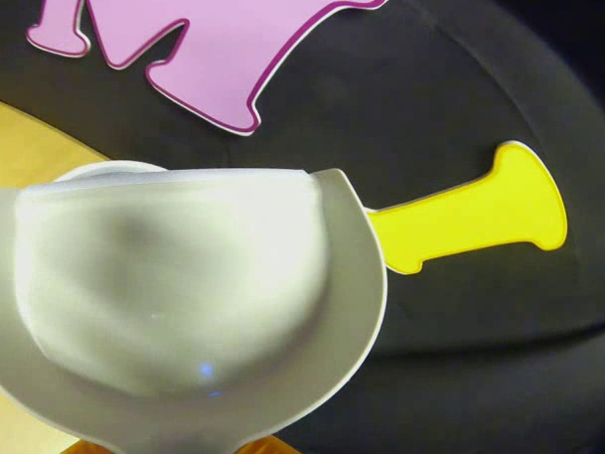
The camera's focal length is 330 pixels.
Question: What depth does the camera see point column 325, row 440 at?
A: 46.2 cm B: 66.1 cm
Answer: B

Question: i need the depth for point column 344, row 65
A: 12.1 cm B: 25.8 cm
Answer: B

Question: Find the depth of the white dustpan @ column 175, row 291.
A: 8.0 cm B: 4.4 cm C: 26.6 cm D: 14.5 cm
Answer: D

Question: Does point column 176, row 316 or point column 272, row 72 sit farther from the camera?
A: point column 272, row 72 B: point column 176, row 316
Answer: A

